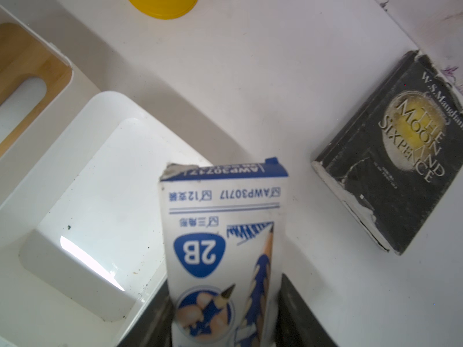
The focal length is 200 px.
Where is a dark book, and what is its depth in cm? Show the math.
Position in the image: (389, 165)
Opposite edges: (357, 111), (447, 188)
Span in the image = sqrt((447 - 357)**2 + (188 - 111)**2) = 118 px
Real span ~ 15.4 cm
Depth = focal length * real span / span in the image = 200 * 15.4 / 118 = 26.1 cm
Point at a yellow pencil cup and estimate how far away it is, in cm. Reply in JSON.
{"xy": [169, 12], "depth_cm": 21.9}
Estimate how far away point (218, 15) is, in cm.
24.0
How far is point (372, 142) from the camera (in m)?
0.246
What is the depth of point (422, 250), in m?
0.271
